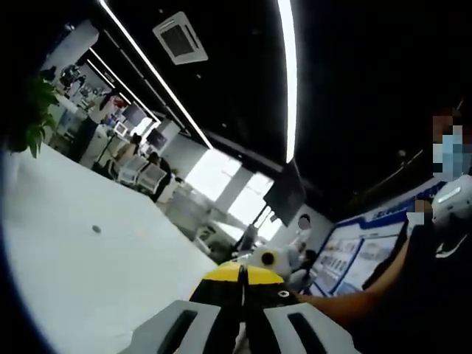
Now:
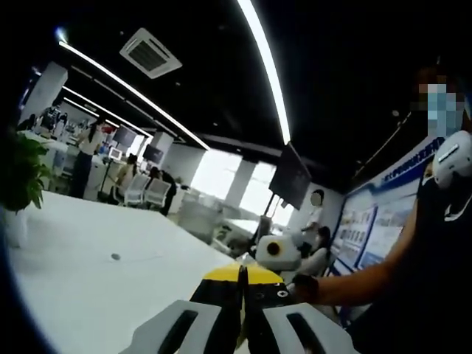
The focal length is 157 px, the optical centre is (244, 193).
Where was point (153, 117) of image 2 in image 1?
[166, 103]
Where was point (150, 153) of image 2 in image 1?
[154, 137]
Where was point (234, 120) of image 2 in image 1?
[243, 126]
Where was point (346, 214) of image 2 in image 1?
[331, 241]
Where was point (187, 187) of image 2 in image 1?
[181, 180]
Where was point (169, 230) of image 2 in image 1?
[156, 218]
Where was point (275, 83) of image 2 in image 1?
[292, 99]
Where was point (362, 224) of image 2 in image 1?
[345, 254]
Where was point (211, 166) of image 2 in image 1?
[209, 165]
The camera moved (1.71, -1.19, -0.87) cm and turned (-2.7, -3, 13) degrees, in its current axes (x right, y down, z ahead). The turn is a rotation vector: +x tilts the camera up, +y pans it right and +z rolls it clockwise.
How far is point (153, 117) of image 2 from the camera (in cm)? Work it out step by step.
Match in image 1: (166, 103)
Lens distortion: too large to triangulate
Depth ~ 438.6 cm
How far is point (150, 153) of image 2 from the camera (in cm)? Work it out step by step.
Match in image 1: (154, 137)
Lens distortion: too large to triangulate
Depth ~ 308.7 cm
